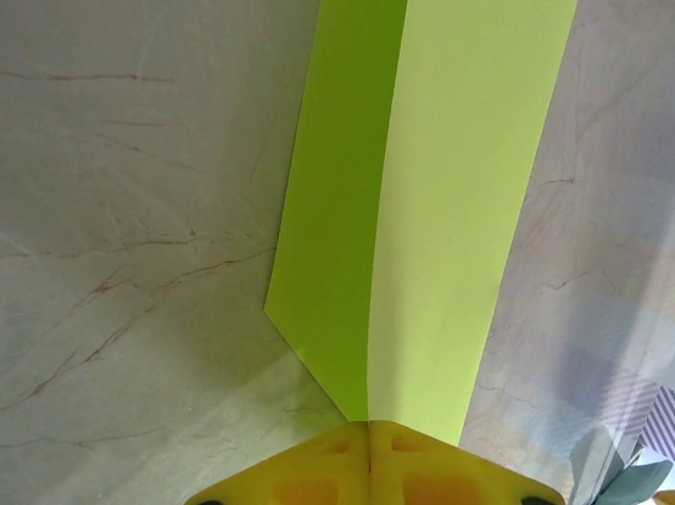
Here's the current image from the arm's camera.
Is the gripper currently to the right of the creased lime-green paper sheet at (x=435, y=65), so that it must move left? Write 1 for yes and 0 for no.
0

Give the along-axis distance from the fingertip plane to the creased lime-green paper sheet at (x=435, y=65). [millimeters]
41 millimeters

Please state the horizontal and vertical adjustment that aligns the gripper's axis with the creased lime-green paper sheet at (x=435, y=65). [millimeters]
right by 14 millimeters / up by 67 millimeters

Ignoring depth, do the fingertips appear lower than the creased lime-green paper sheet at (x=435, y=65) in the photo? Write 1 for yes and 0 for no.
1

